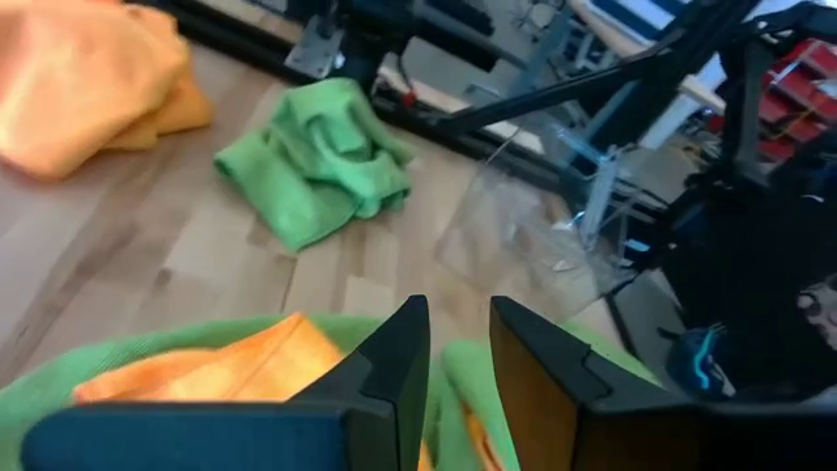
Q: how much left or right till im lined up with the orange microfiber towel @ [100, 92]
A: From here, 9.7 inches to the left.
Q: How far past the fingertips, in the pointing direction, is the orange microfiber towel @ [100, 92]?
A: Around 9.0 inches forward.
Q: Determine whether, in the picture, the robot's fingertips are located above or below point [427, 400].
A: In the picture, the robot's fingertips are above point [427, 400].
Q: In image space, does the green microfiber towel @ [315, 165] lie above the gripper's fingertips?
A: Yes.
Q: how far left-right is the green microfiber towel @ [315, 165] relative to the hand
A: It's 4.4 inches to the left.
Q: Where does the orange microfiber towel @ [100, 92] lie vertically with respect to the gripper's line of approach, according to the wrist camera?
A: Approximately 2.1 inches up.
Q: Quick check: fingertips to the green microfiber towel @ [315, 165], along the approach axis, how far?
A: Roughly 12.1 inches ahead of the tips.
